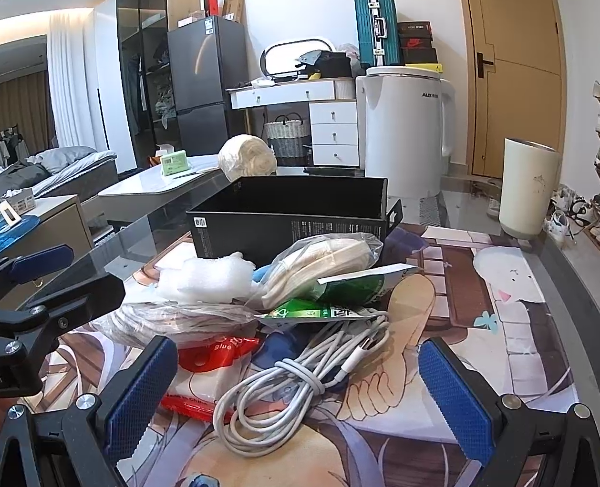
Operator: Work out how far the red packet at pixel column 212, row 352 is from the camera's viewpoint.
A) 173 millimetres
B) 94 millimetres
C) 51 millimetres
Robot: A)
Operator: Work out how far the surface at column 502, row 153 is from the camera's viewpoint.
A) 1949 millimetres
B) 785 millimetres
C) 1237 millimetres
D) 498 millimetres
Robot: A)
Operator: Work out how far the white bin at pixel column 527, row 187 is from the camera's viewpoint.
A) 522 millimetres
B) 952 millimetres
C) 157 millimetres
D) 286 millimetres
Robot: D)
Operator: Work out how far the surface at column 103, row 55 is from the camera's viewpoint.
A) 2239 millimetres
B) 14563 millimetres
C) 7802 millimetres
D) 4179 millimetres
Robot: A)
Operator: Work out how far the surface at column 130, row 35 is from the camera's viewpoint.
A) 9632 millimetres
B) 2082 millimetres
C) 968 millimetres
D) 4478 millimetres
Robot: B)
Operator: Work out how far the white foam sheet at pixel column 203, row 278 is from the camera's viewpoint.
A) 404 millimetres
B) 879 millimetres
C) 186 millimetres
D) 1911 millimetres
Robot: C)
